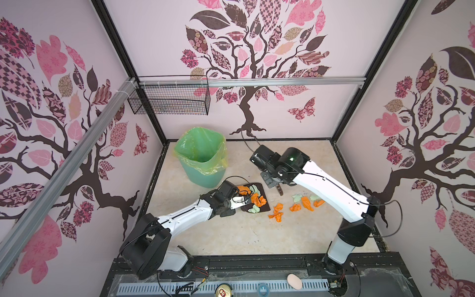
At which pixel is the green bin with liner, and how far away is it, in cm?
(201, 153), 107.5 cm
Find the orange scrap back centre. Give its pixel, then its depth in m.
(277, 209), 0.901 m
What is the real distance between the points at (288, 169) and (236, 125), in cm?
79.2
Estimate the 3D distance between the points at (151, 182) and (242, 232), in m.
0.628
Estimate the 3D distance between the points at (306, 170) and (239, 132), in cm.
81.1
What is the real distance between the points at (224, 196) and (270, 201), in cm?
35.6
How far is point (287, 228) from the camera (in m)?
0.863
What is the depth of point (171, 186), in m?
1.013
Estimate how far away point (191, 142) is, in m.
0.934
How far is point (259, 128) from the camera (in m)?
1.221
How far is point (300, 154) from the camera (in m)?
0.490
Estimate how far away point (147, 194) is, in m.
1.033
